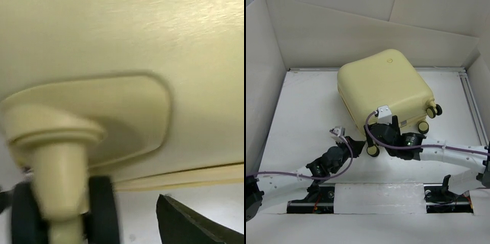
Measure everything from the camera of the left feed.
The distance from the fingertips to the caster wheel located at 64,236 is 19 mm.
